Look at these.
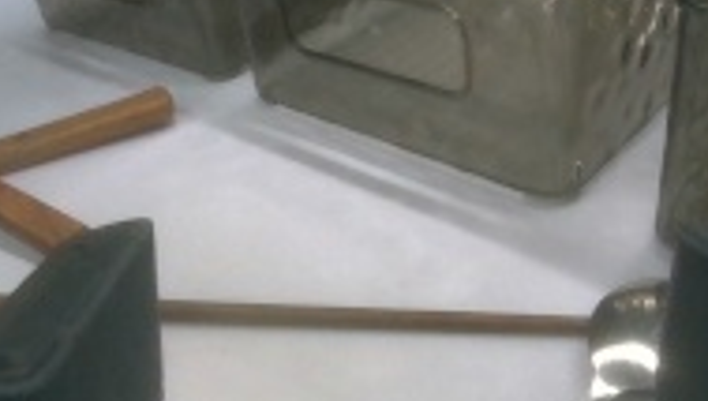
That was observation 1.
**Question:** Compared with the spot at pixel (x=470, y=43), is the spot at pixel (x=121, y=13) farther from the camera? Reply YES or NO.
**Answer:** YES

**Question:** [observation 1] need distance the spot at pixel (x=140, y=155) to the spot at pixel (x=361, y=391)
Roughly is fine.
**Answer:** 6 in

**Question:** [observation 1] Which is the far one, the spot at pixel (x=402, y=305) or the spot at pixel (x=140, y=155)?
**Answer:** the spot at pixel (x=140, y=155)

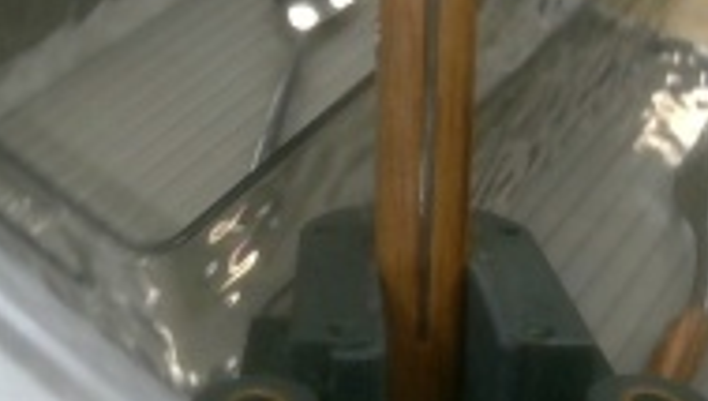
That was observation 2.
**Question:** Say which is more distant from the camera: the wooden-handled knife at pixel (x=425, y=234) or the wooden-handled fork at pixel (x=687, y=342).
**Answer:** the wooden-handled fork

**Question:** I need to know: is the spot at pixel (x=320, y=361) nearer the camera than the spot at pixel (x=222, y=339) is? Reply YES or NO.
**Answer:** YES

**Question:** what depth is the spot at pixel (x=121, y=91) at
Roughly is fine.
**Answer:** 13 in

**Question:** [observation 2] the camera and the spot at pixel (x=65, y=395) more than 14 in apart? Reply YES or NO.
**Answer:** NO

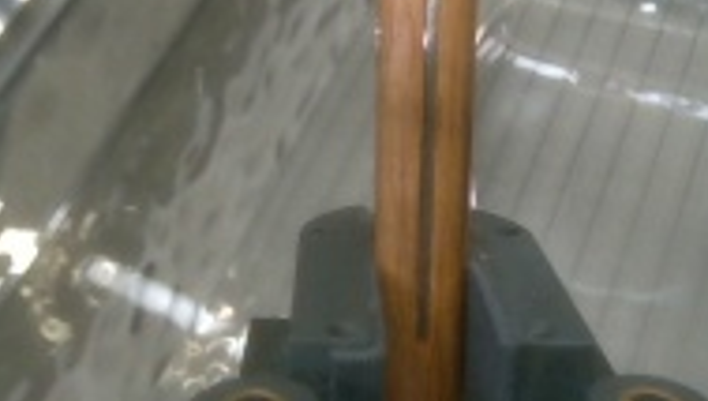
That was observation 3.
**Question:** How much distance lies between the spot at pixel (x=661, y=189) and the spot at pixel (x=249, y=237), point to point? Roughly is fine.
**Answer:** 5 in

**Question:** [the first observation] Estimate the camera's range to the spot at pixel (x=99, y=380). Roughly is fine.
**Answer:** 3 in

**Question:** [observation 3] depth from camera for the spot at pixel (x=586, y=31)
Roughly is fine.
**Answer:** 10 in

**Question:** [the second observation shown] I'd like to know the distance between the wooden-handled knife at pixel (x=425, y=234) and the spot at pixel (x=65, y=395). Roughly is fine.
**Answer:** 7 in

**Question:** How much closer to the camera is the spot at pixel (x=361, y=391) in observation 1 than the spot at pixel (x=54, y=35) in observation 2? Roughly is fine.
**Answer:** 4 in

